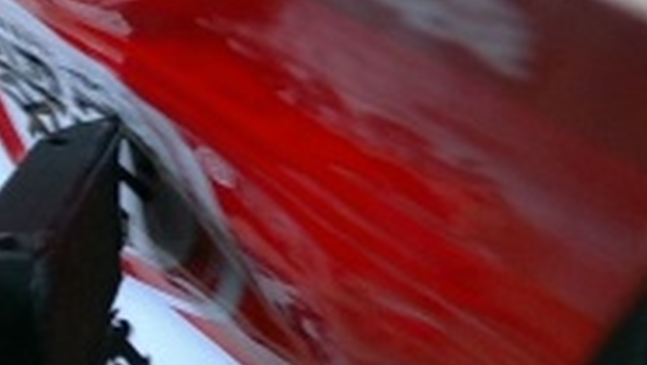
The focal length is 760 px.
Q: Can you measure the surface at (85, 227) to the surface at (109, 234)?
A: Roughly 1.2 cm
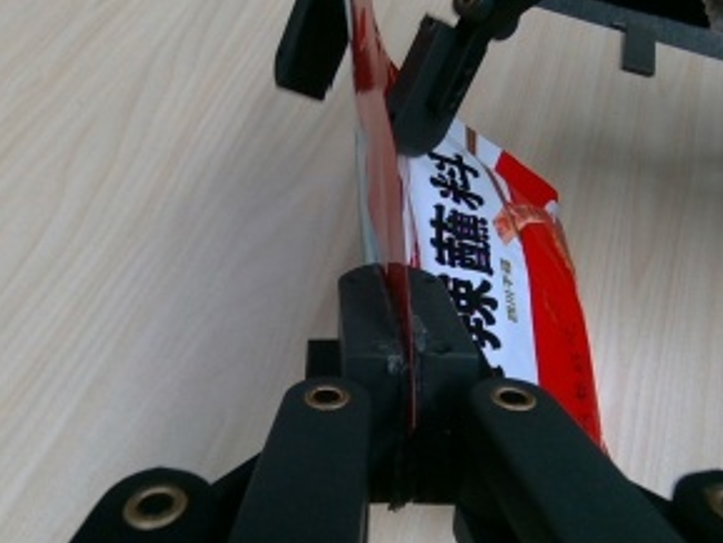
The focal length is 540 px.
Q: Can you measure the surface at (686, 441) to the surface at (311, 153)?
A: Roughly 22.9 cm
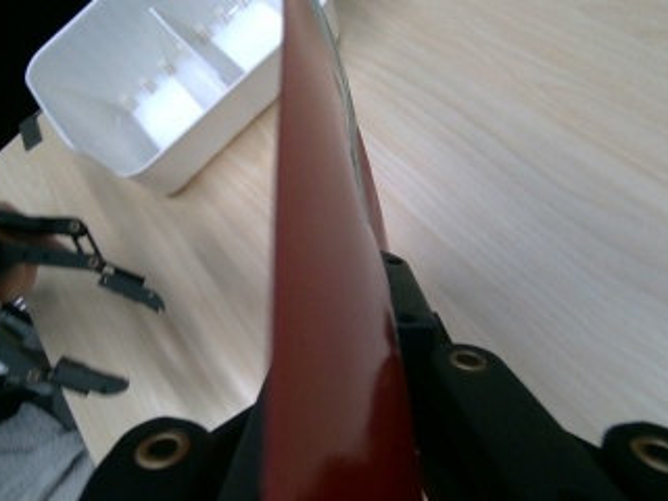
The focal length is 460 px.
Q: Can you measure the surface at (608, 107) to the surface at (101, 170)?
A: Roughly 42.3 cm
